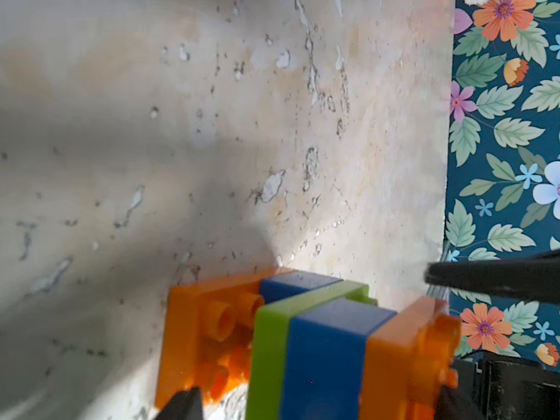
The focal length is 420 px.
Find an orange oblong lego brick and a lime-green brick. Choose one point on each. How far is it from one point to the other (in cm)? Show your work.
Orange oblong lego brick: at (413, 343), depth ~ 9.3 cm
Lime-green brick: at (272, 319), depth ~ 10.0 cm
Difference across the image ~ 3.3 cm
Depth difference = 10.0 - 9.3 = 0.7 cm
Total distance = sqrt(difference across the image**2 + depth difference**2) = sqrt(3.3**2 + 0.7**2) = 3.4 cm
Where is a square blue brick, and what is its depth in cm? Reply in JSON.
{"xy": [330, 332], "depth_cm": 9.5}
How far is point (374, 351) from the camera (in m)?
0.091
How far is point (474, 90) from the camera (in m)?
0.697
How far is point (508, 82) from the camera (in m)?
0.675
